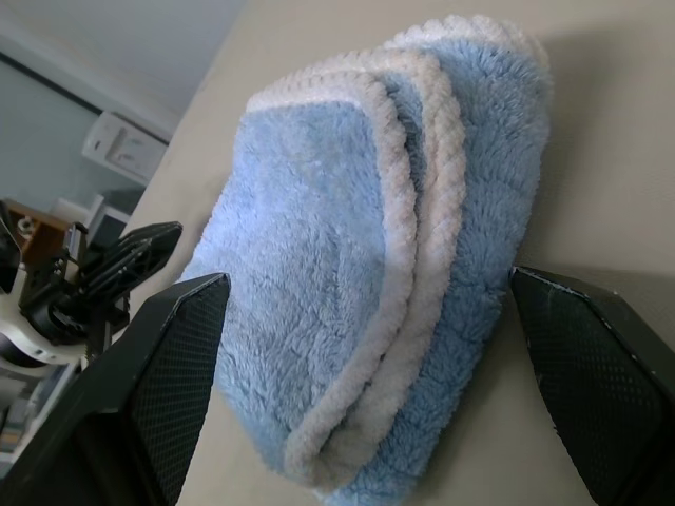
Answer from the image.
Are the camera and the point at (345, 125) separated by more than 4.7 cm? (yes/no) yes
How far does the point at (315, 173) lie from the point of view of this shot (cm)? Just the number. 11.1
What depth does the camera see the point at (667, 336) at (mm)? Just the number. 71
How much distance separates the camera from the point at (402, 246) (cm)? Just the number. 8.9
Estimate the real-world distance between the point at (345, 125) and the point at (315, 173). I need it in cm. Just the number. 1.7
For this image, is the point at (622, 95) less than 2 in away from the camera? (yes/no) no
